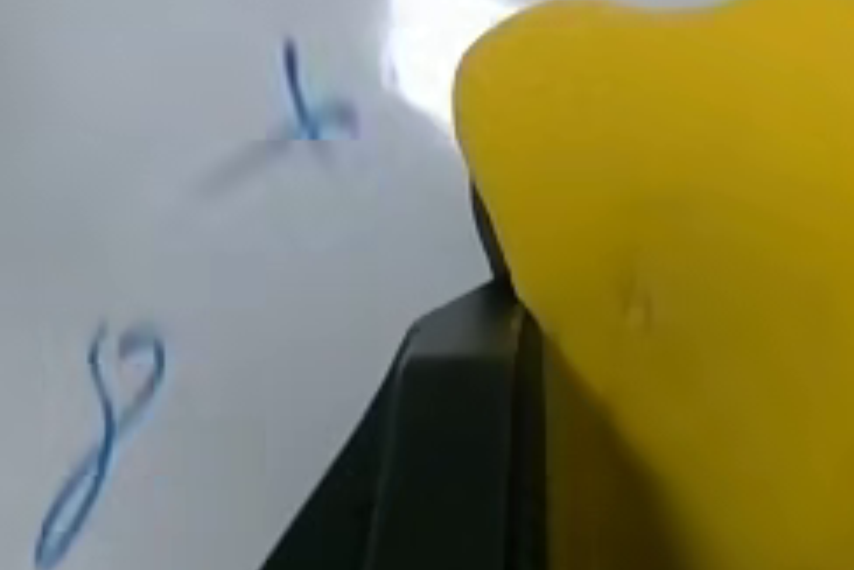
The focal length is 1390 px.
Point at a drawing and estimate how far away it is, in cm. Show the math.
Pixel: (138, 344)
Edge pixels: (78, 536), (137, 327)
Size in the image = √((137 - 78)² + (536 - 327)²) = 217 px
True size ≈ 3.1 cm
Depth = focal length × true size / size in the image = 1390 × 3.1 / 217 = 19.9 cm
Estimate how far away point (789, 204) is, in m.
0.09
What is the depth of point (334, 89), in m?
0.21
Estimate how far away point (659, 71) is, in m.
0.10
